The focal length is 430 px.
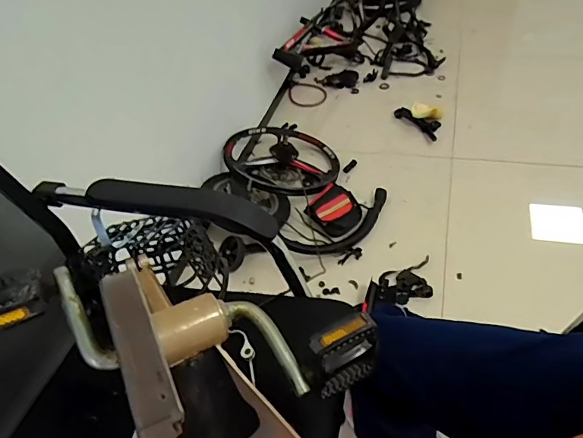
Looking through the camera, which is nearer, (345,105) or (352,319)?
(352,319)

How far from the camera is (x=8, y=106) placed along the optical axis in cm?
180.0

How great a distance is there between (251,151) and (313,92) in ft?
1.564

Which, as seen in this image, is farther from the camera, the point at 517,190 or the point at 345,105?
the point at 345,105

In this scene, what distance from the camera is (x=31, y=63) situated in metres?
1.720

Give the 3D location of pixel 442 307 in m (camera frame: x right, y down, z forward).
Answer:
(0.416, 0.242, 1.166)

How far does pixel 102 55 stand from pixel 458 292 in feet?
5.125

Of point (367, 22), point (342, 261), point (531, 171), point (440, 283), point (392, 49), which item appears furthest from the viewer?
point (367, 22)

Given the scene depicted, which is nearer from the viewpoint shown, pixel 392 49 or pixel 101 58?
pixel 101 58

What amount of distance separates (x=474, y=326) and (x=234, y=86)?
5.224 feet

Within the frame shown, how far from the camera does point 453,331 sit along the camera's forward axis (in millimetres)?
552

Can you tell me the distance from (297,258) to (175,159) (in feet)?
3.606

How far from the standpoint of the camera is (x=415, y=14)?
6.967 ft

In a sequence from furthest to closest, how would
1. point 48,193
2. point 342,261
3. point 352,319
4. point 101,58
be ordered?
point 101,58
point 342,261
point 48,193
point 352,319

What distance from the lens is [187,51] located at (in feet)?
5.732

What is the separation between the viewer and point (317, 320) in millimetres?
686

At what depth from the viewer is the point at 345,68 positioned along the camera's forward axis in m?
2.017

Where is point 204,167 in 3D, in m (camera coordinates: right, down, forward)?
(-0.428, -0.259, 2.222)

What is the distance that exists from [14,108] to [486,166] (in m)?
1.824

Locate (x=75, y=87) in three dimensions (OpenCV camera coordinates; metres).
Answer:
(-0.854, -0.525, 1.816)

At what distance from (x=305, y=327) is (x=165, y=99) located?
1532 millimetres

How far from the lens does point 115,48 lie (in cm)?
172.1

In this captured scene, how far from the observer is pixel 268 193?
4.704 ft
